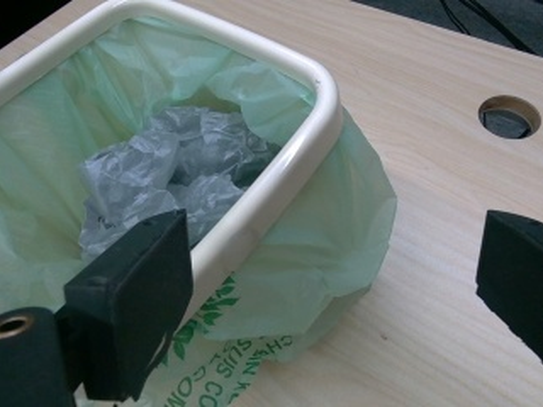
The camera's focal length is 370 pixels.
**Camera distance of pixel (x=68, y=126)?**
Estimated at 9.0 in.

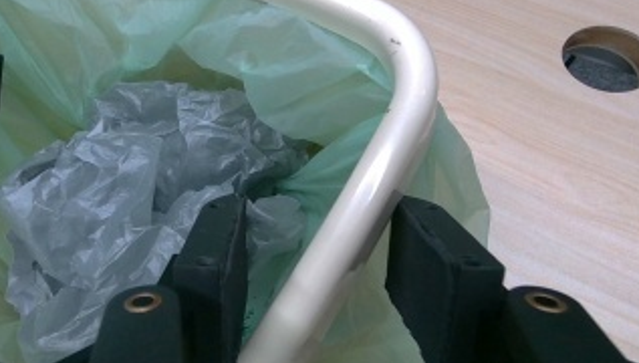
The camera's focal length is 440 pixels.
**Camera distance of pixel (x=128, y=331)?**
Estimated at 2.3 in.

